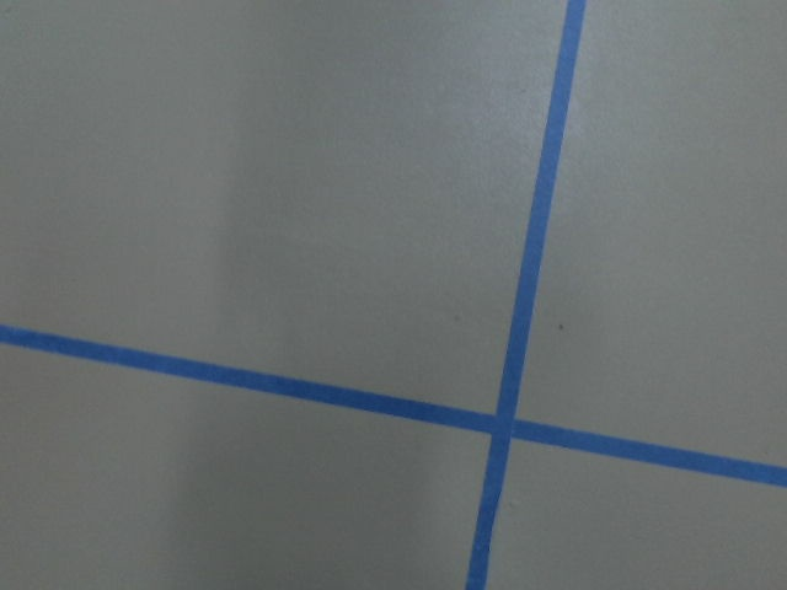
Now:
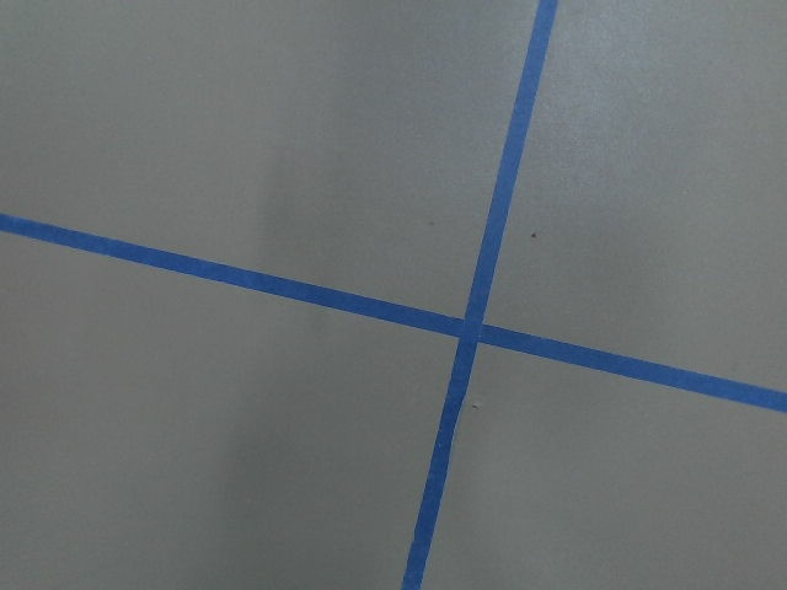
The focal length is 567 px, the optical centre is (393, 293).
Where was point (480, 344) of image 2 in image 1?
[513, 440]
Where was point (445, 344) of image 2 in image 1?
[478, 442]
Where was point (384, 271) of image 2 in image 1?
[410, 368]
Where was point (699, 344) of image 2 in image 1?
[731, 430]
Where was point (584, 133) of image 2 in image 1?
[605, 221]
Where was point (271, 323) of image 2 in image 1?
[295, 429]
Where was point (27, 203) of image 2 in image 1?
[27, 311]
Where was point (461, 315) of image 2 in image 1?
[493, 411]
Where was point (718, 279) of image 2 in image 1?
[746, 363]
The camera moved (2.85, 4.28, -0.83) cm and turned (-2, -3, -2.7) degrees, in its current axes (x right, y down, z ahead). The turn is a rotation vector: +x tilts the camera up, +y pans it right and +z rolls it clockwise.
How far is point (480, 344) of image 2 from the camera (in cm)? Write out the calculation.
In image 1: (513, 440)
Lens distortion: small
Corrected for the turn = (513, 440) rotated by (2, 3, 2.7) degrees = (537, 427)
Disparity in y = 427 - 344 = 83 px
Pixels from centre = 427 - 293 = 134 px
Depth = (focal length * move down - pixels from centre * move ahead) / disparity = (567 * 4.28 - 134 * (-0.83)) / 83 = (2426.76 - (-111.22)) / 83 = 2537.98 / 83 = 30.6 cm
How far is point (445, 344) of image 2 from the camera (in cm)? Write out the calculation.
In image 1: (478, 442)
Lens distortion: small
Corrected for the turn = (478, 442) rotated by (2, 3, 2.7) degrees = (501, 427)
Disparity in y = 427 - 344 = 83 px
Pixels from centre = 427 - 293 = 134 px
Depth = (focal length * move down - pixels from centre * move ahead) / disparity = (567 * 4.28 - 134 * (-0.83)) / 83 = (2426.76 - (-111.22)) / 83 = 2537.98 / 83 = 30.6 cm
